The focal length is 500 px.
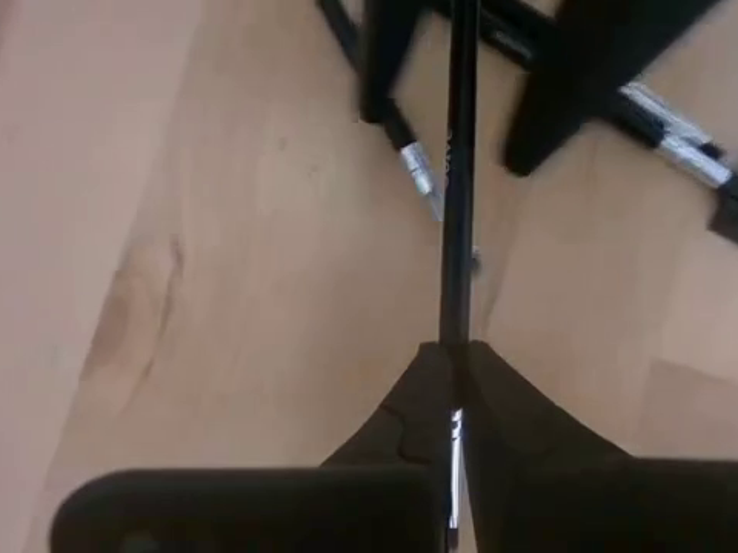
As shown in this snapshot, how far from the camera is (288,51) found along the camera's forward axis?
128mm

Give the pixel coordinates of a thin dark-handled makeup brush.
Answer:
(455,183)

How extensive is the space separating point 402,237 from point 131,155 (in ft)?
0.226

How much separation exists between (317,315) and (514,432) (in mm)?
69

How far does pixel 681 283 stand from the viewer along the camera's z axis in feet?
0.427

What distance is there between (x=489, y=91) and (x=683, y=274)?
0.238 feet

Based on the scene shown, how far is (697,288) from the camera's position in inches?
5.13

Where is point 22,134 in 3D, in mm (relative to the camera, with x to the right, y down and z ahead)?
(-83, -34, 125)

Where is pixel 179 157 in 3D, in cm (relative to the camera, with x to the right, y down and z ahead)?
(-4.6, -2.9, 12.6)

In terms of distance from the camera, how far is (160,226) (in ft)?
0.410

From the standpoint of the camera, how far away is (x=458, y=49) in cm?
11.5

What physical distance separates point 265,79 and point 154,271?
0.055 metres

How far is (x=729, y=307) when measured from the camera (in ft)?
0.428

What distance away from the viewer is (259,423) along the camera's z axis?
0.406 ft

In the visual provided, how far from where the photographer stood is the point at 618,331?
0.129 meters
